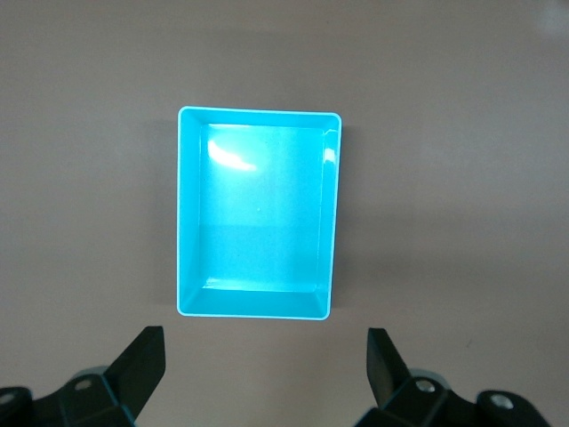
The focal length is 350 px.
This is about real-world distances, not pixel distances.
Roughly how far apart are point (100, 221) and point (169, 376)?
0.322 metres

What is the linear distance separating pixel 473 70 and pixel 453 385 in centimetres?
60.0

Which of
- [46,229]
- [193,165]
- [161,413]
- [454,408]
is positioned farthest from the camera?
[161,413]

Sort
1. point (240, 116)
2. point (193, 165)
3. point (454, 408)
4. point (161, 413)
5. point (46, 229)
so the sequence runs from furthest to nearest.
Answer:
point (161, 413), point (46, 229), point (193, 165), point (240, 116), point (454, 408)

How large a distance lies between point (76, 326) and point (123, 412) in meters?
0.679

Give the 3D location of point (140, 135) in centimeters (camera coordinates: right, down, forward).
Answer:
(-25.9, -14.4, 60.4)

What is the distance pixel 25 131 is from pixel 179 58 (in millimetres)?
298

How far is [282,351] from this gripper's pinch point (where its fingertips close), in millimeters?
534

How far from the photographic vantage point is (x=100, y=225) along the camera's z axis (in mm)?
621

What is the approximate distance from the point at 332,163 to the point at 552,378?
24.69 inches

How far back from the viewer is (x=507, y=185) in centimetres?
63.2

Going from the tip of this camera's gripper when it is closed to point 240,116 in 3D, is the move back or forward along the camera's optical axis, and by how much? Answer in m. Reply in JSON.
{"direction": "forward", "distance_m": 0.380}

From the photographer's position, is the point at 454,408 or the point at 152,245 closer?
the point at 454,408

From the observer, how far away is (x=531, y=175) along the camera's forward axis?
0.631 metres

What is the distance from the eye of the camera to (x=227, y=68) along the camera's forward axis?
0.595 m

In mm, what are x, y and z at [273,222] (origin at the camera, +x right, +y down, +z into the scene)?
(-25, 10, 630)

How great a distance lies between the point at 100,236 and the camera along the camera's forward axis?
2.045 ft

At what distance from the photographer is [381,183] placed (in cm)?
62.7

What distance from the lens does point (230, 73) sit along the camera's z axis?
59.6 centimetres

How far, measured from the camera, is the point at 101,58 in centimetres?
58.7

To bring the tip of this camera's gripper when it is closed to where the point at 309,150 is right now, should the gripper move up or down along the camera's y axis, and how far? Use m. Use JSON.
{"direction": "up", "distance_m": 0.181}

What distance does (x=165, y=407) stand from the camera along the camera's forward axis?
669 millimetres

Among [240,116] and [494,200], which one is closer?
[240,116]

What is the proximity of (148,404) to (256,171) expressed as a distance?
1.640 feet

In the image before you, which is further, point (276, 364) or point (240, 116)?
point (276, 364)

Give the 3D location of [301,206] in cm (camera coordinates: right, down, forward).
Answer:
(2.6, -1.9, 62.8)

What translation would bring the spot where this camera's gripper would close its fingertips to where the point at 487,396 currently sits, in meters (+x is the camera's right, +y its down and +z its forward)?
(0.069, -0.010, -0.065)
